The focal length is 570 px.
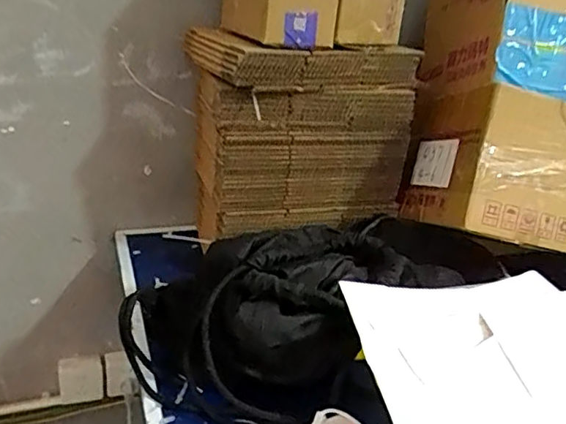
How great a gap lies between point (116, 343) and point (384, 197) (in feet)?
2.164

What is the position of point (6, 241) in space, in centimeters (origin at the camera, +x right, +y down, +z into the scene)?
(-52.0, 5.6, 105.9)

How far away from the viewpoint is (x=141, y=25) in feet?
3.270

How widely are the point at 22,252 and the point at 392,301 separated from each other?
0.745 m

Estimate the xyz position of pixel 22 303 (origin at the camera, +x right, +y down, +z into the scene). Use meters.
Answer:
(-0.515, 0.181, 1.114)

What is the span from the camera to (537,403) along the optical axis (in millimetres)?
552

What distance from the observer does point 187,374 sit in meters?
0.721

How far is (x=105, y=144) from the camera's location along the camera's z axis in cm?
107.5

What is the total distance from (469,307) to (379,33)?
46.6 centimetres

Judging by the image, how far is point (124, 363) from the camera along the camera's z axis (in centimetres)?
121.3

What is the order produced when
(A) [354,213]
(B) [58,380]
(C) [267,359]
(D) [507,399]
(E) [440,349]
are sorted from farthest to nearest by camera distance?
(B) [58,380] > (A) [354,213] > (C) [267,359] > (E) [440,349] > (D) [507,399]

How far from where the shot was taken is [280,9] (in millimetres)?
817

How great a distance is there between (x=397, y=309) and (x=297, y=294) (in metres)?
0.118

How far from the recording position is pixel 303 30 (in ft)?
2.723

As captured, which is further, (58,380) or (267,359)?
(58,380)

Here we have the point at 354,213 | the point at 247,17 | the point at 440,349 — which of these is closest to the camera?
the point at 440,349

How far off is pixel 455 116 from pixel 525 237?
0.251 metres

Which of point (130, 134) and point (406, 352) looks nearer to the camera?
point (406, 352)

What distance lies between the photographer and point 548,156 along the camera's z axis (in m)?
0.842

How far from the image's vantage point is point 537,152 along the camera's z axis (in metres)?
0.837

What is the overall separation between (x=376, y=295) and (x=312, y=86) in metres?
0.346

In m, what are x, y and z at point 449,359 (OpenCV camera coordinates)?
(0.175, 0.155, 0.601)
